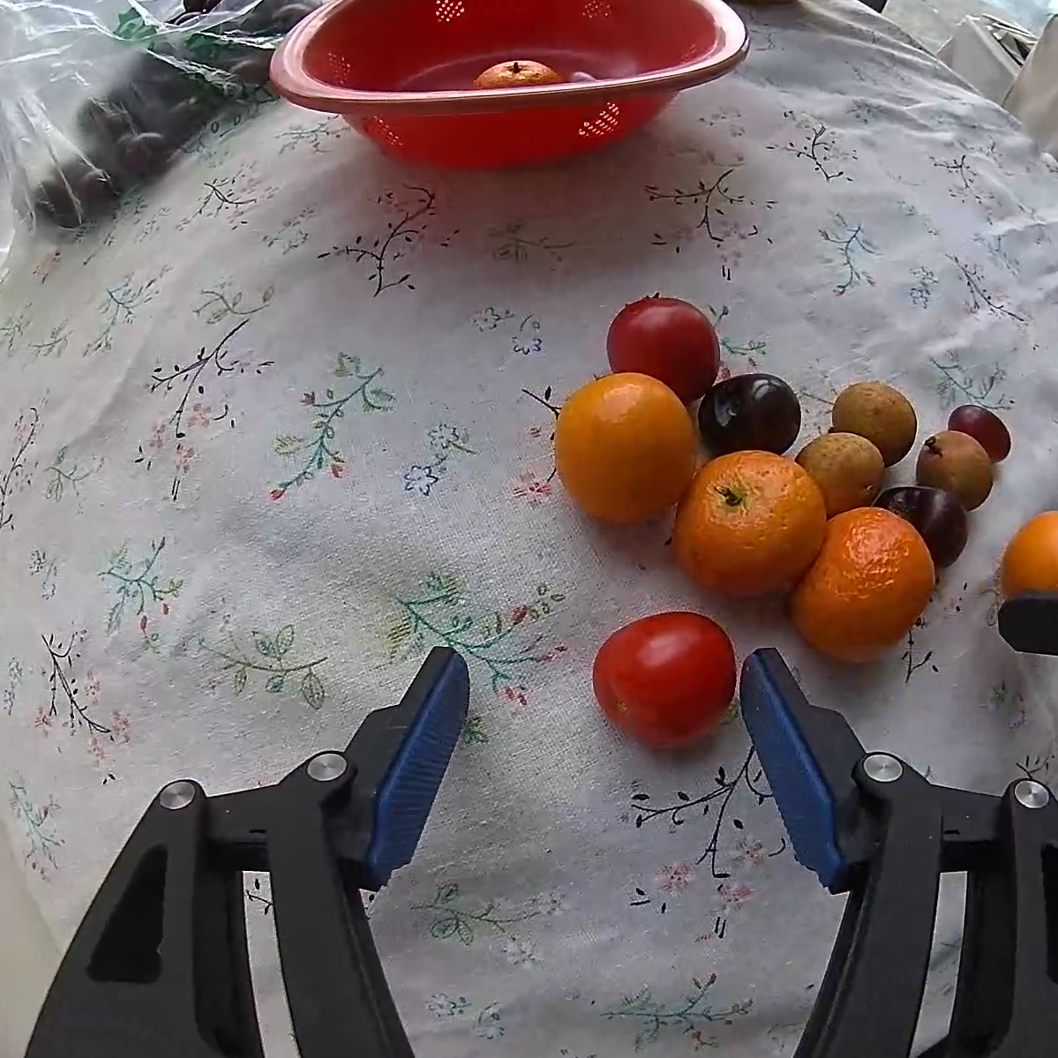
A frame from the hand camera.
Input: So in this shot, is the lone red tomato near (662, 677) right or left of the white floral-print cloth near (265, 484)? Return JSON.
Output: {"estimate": "right"}
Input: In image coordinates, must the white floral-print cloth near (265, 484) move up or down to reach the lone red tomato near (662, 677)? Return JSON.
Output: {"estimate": "down"}
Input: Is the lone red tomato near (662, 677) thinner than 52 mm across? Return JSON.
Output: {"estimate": true}
